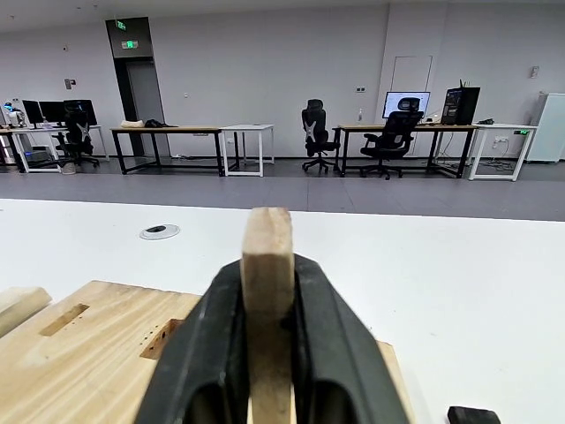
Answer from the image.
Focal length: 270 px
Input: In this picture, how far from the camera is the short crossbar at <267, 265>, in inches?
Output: 2.5 in
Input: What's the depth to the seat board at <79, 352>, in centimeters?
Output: 14.7 cm
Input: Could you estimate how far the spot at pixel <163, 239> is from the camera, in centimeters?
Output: 33.7 cm
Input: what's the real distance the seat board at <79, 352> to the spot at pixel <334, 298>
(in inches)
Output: 6.1 in
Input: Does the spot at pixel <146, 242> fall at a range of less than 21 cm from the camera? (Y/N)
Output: N
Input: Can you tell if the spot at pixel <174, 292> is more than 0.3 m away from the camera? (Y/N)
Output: N
